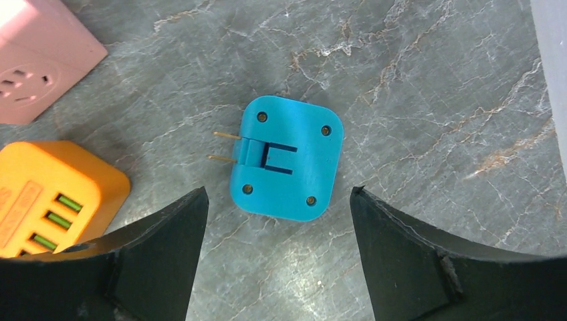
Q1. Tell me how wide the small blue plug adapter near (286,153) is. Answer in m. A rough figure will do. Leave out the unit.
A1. 0.06

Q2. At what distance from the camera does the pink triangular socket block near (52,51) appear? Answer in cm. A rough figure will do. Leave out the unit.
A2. 12

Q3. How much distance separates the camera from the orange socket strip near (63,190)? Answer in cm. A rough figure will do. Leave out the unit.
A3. 13

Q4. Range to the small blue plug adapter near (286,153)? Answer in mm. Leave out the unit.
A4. 157

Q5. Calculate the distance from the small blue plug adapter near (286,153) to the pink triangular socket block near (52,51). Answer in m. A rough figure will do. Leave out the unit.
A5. 0.12

